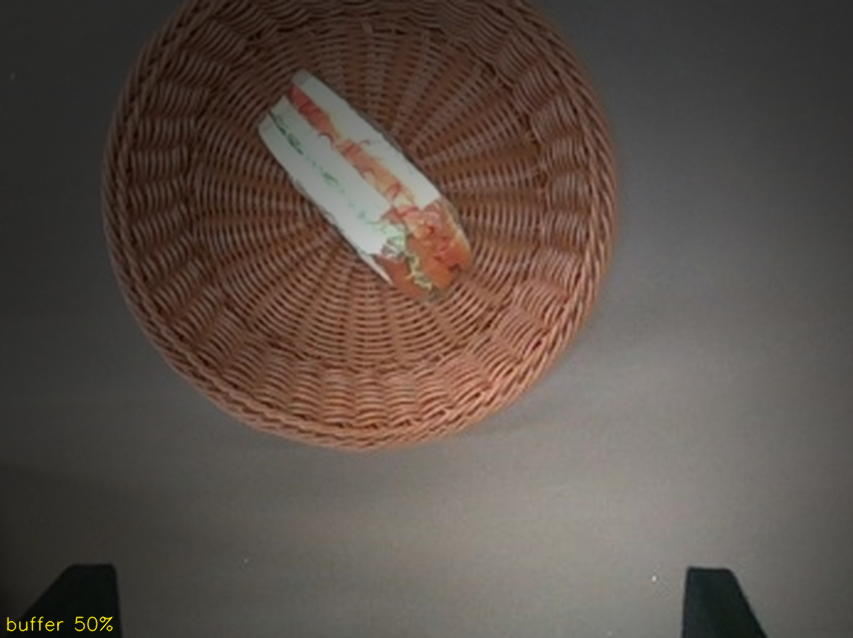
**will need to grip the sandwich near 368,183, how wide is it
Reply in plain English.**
5.2 centimeters, roughly.

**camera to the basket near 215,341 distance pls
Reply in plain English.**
It's roughly 58.4 centimeters from the lens.

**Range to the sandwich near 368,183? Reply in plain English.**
Roughly 49.8 centimeters from the viewpoint.

